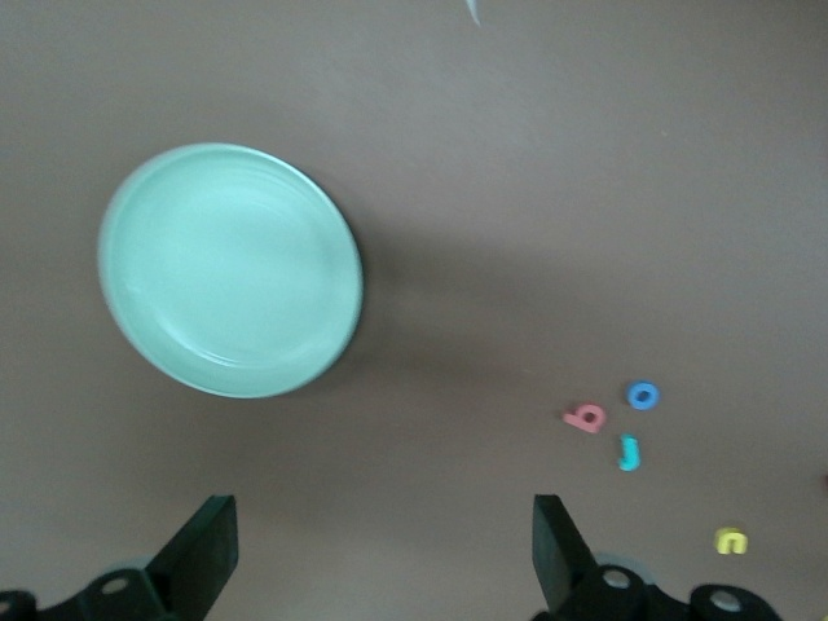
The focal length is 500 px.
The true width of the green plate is 20cm.
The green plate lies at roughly 40cm from the camera.
